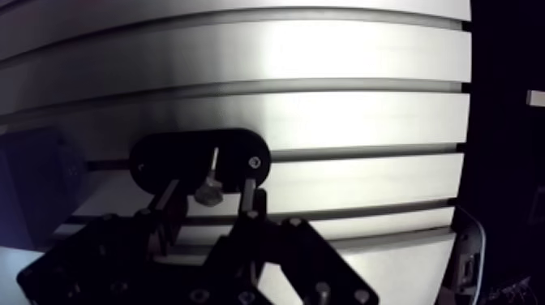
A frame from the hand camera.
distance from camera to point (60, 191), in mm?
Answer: 208 millimetres
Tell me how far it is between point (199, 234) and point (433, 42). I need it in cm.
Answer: 23.6 centimetres
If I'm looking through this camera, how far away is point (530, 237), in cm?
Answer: 136.4 centimetres
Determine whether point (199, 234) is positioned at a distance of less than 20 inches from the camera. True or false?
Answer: true
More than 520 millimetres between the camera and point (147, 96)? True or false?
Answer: false
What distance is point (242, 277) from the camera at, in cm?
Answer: 9.6 centimetres
